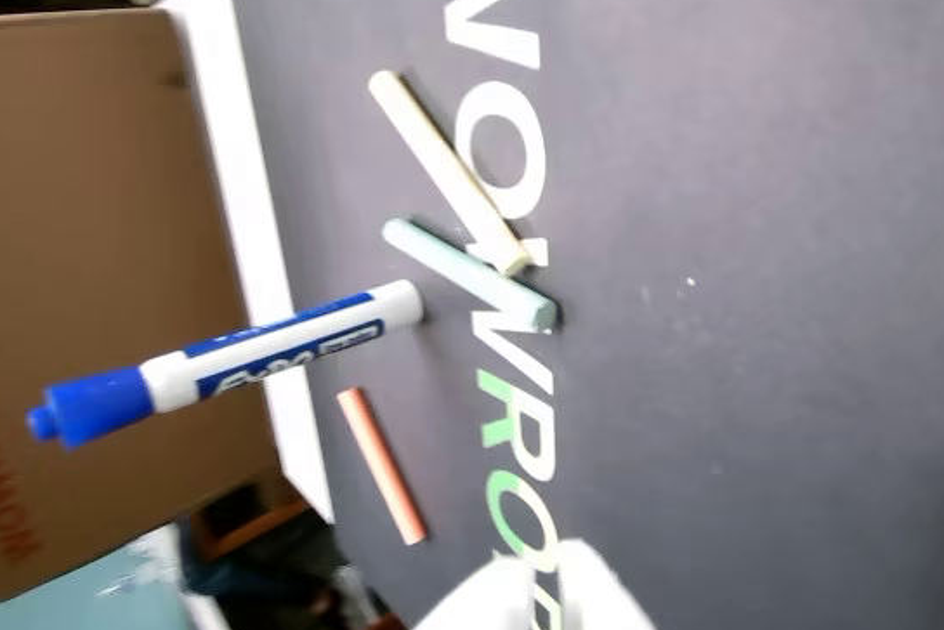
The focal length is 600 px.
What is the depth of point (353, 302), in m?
0.220
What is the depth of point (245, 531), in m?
1.569
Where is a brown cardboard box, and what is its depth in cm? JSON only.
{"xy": [91, 245], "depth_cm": 43.9}
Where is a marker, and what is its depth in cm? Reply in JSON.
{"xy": [229, 367], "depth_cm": 18.9}
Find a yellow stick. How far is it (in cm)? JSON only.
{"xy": [441, 169], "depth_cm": 18.5}
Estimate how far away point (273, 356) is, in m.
0.197
